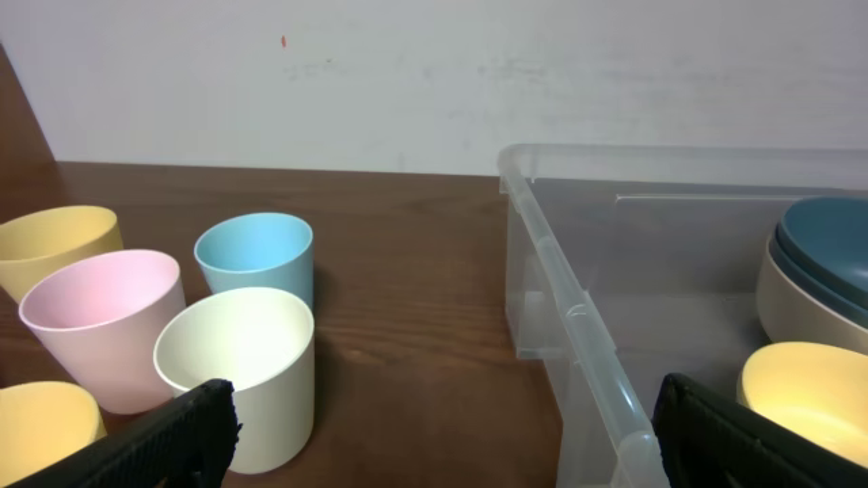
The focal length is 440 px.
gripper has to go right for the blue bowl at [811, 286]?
Yes
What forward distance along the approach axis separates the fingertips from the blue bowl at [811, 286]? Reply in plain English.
Something like 6.4 inches.
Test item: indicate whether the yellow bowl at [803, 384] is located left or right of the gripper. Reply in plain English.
Right, no doubt.
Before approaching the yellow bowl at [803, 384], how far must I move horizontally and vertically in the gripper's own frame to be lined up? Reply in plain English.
The gripper should go 8.3 inches to the right and 4.3 inches down.
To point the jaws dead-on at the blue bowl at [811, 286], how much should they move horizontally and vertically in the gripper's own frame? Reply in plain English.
To center the blue bowl at [811, 286] on the tool axis, the gripper moves 9.2 inches to the right and 2.8 inches down.
